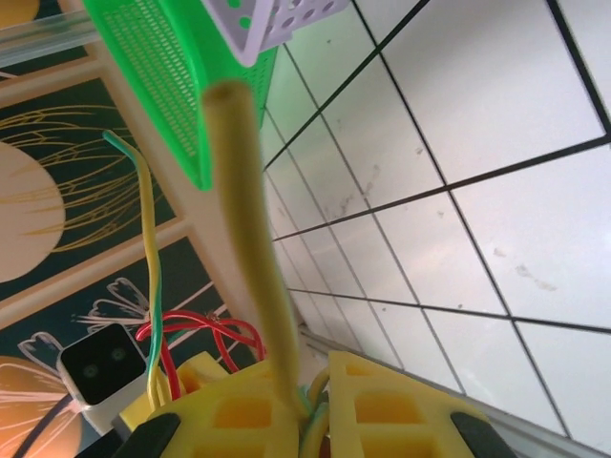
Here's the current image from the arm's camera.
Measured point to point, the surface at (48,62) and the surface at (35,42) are 35mm apart.
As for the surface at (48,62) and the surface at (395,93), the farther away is the surface at (48,62).
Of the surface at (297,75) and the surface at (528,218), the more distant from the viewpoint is the surface at (297,75).
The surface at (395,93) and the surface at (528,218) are 112mm apart.
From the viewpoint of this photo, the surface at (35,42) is 680mm away.
